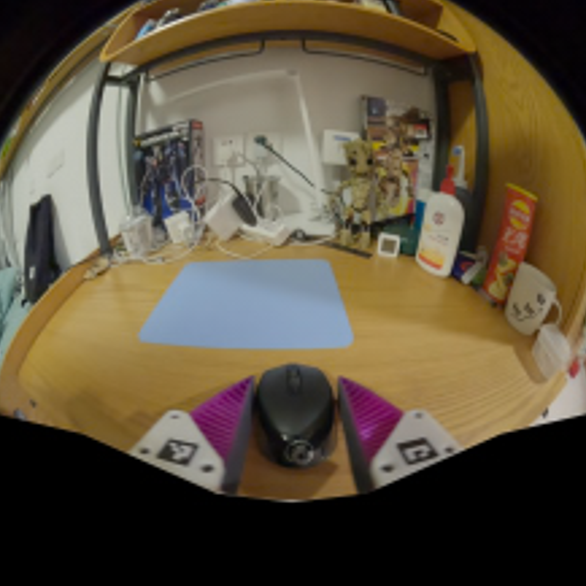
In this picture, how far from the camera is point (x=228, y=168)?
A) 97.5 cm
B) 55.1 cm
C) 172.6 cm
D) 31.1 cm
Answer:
B)
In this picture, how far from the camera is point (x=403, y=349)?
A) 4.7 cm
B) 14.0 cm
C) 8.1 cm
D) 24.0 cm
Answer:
D)
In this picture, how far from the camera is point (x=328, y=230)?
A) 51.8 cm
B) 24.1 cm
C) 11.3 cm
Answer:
A)
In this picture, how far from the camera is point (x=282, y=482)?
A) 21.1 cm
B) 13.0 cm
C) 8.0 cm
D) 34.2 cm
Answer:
B)
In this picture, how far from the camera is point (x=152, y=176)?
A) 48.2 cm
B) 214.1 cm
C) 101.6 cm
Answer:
A)
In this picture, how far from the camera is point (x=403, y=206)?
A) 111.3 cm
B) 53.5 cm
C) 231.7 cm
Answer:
B)
